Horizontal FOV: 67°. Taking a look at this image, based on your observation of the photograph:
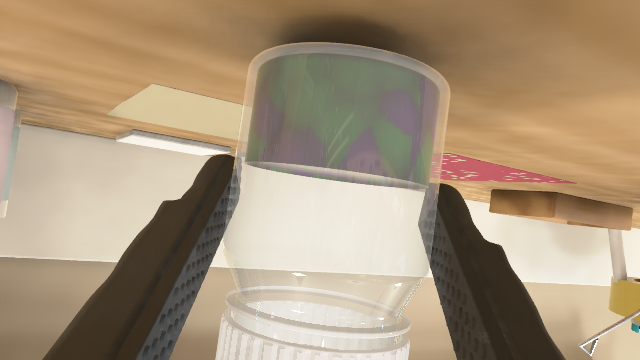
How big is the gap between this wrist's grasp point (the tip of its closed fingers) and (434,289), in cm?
80.4

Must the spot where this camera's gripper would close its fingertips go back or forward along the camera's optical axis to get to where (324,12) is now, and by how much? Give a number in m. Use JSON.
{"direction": "back", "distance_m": 0.041}

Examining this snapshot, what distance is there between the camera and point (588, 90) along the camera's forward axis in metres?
0.163

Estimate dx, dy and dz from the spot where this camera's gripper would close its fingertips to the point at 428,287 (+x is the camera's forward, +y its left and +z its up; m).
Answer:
(0.739, -0.201, -0.199)

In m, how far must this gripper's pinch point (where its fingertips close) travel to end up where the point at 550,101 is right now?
0.091

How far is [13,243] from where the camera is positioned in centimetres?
53.3

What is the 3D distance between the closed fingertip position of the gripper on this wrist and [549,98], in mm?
89

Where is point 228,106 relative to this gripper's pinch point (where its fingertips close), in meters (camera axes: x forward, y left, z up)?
(0.107, 0.057, 0.046)

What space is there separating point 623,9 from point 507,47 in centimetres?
3.3

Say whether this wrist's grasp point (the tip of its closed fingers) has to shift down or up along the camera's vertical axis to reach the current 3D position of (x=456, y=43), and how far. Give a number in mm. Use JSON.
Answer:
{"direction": "up", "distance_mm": 43}

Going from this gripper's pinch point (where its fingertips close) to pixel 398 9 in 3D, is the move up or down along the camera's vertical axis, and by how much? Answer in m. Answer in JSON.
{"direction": "up", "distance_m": 0.046}

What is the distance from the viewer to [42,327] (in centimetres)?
58.3

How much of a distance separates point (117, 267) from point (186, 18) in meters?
0.080

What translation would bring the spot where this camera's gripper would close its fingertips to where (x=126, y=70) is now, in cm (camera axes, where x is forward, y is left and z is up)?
(5.3, 9.3, 5.4)

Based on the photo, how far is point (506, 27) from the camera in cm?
12.1

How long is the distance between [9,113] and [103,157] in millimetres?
292

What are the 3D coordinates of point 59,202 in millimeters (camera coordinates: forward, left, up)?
(555, 301, -26)

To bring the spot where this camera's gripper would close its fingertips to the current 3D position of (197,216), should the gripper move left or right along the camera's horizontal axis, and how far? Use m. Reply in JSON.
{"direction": "left", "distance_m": 0.036}

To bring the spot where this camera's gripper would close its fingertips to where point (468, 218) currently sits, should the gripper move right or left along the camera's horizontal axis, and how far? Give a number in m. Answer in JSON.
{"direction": "right", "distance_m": 0.040}

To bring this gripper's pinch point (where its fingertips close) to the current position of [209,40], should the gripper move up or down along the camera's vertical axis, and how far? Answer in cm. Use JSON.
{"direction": "up", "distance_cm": 5.1}
